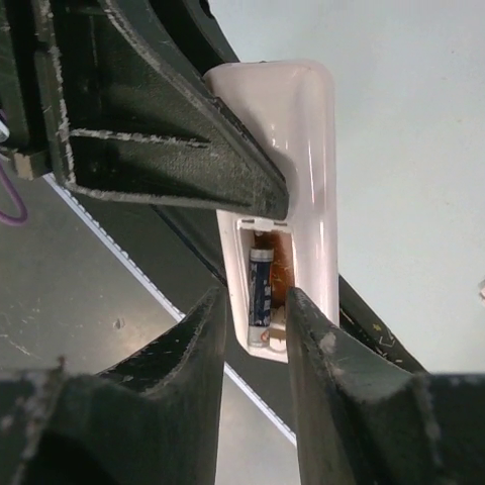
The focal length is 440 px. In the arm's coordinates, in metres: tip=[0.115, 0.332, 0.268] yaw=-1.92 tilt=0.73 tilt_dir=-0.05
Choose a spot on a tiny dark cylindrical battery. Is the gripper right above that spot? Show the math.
Tiny dark cylindrical battery: pixel (261, 257)
Going straight down, the gripper lands at: (276, 271)
Gap right in the image ≈ -0.006 m
Gap up in the image ≈ 0.005 m
Image right, in the arm's axes = (cos(yaw), sin(yaw)) = (cos(-1.92), sin(-1.92)) = (-0.342, -0.940)
Image up, in the arm's axes = (-sin(yaw), cos(yaw)) = (0.940, -0.342)
Move = gap right × image right + gap up × image up = -0.006 × (-0.342, -0.940) + 0.005 × (0.940, -0.342) = (0.007, 0.004) m
Goal = tip + move = (0.115, 0.332) + (0.007, 0.004) = (0.122, 0.336) m
Length of the move = √(0.007² + 0.004²) = 0.008 m
Lined up (within 0.02 m)? 0.008 < 0.02, so yes
